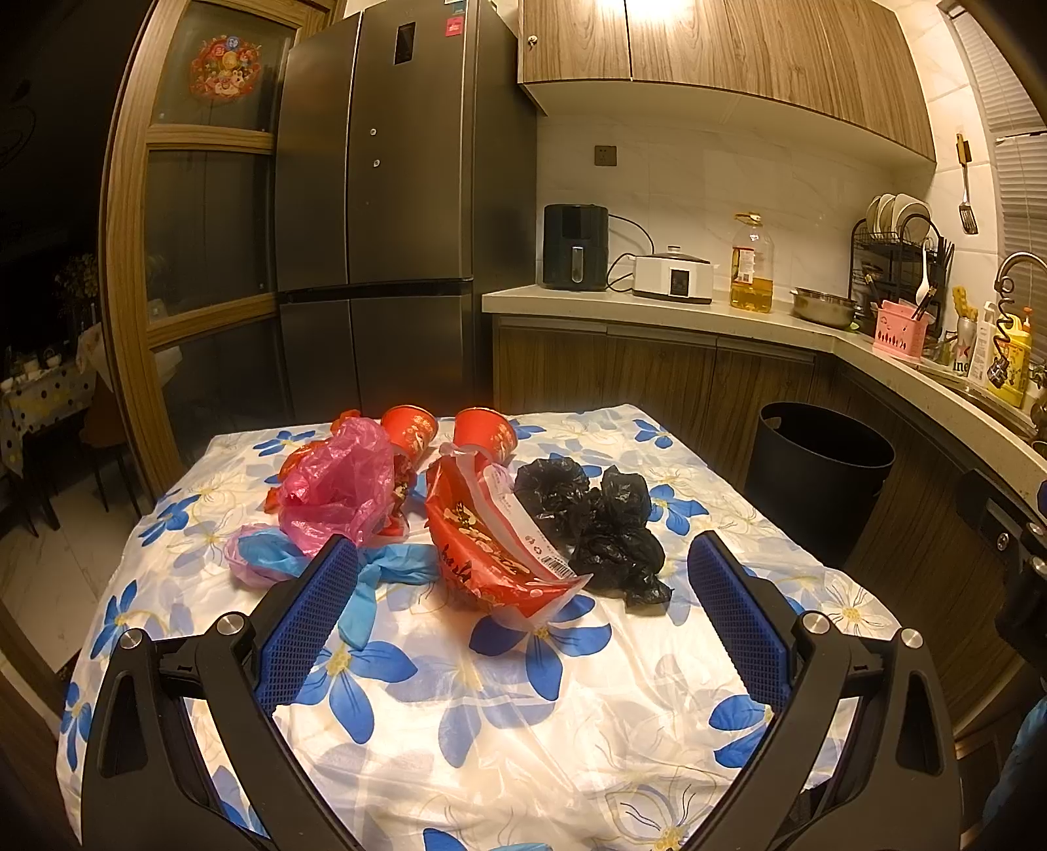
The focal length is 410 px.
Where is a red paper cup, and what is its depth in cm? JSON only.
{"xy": [485, 429], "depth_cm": 47.1}
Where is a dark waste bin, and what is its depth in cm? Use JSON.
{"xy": [819, 468], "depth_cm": 38.0}
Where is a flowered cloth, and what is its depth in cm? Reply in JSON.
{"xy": [605, 728], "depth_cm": 20.1}
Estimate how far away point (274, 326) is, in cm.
124.5
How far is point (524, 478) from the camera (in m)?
0.391
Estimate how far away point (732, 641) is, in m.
0.079
